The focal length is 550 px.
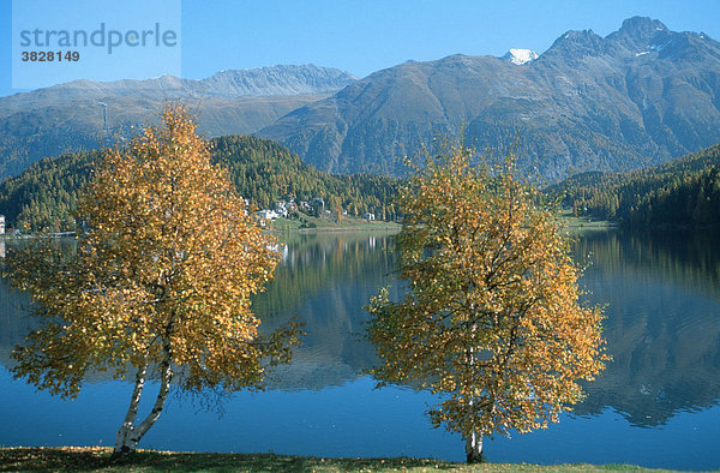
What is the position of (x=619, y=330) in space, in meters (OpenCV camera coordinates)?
(33.19, 12.04, 69.81)

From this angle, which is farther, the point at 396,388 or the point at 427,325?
the point at 396,388

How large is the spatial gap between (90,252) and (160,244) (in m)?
4.05

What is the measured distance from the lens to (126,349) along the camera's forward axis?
77.7ft

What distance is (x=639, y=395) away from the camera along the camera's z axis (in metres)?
47.8

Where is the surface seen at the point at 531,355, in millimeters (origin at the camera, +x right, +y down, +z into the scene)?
(7941, 5545, 25375)

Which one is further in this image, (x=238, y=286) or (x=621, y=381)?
(x=621, y=381)

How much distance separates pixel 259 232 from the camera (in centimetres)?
2669

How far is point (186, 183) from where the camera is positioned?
25.5 meters

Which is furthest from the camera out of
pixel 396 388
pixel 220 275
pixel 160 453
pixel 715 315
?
pixel 715 315

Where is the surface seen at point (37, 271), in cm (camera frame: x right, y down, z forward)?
(-1469, 161, 2491)

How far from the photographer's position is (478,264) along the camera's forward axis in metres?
26.0

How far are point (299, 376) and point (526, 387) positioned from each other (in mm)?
35557

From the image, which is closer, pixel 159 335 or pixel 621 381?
pixel 159 335

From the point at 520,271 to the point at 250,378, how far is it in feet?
45.7

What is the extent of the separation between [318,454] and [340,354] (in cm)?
2885

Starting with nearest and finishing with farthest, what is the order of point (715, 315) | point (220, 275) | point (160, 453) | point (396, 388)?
1. point (220, 275)
2. point (160, 453)
3. point (396, 388)
4. point (715, 315)

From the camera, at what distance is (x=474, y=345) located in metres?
25.5

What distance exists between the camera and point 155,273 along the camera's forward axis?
2455 cm

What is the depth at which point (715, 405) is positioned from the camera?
1764 inches

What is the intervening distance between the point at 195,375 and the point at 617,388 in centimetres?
3958

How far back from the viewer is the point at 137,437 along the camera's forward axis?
27469mm

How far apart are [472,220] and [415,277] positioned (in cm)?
410
